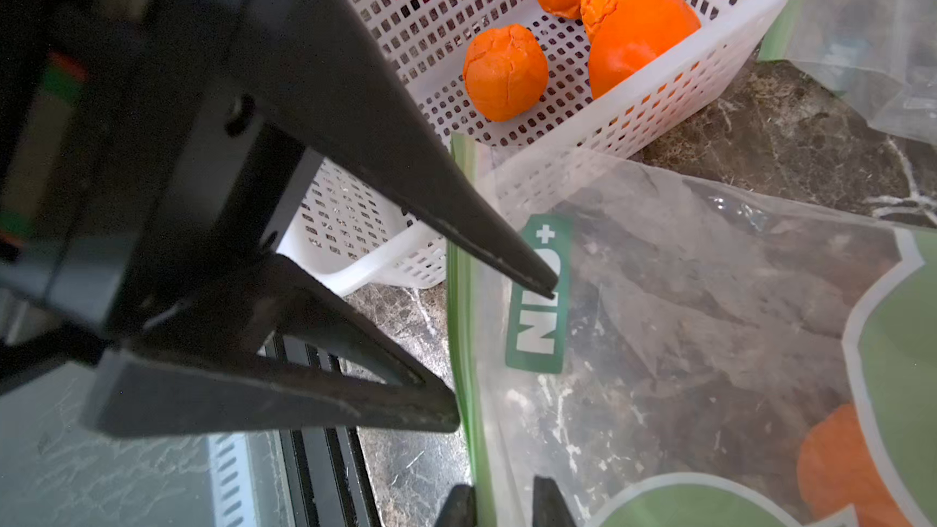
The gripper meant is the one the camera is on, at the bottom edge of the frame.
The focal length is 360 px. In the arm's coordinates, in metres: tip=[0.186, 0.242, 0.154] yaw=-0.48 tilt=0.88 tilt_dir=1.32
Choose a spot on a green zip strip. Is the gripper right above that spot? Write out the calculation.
Green zip strip: pixel (480, 479)
Going straight down, the gripper lands at: (505, 500)
Gap right in the image: about -0.004 m
Gap up in the image: about 0.006 m
Image right, in the arm's axes = (cos(yaw), sin(yaw)) = (cos(-0.48), sin(-0.48)) = (0.887, -0.462)
Image up, in the arm's axes = (-sin(yaw), cos(yaw)) = (0.462, 0.887)
Move = gap right * image right + gap up * image up = -0.004 * (0.887, -0.462) + 0.006 * (0.462, 0.887) = (-0.001, 0.007) m
Goal = tip + move = (0.186, 0.242) + (-0.001, 0.007) = (0.185, 0.249) m
Distance to move = sqrt((-0.001)^2 + 0.007^2) = 0.007 m
Lined up (within 0.02 m)? 0.007 < 0.02, so yes
